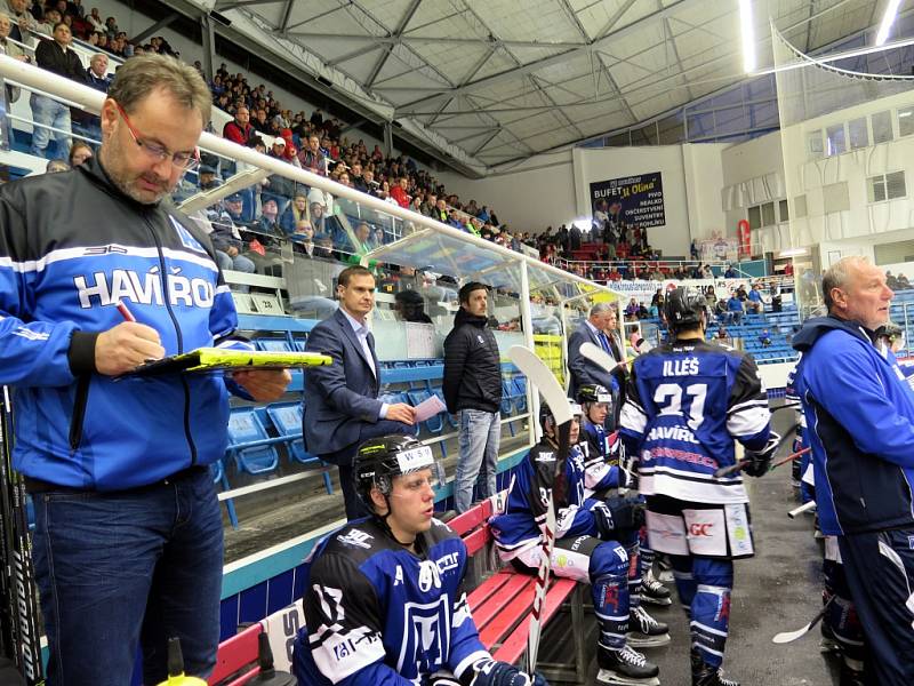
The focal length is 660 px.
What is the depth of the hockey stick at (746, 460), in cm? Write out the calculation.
Edge pixels: (715, 477), (800, 426)
True size ≈ 41.2 cm
Size in pixels = sqrt((800 - 715)^2 + (477 - 426)^2) = 99 px
Depth = focal length * true size / size in pixels = 660 * 41.2 / 99 = 274.7 cm
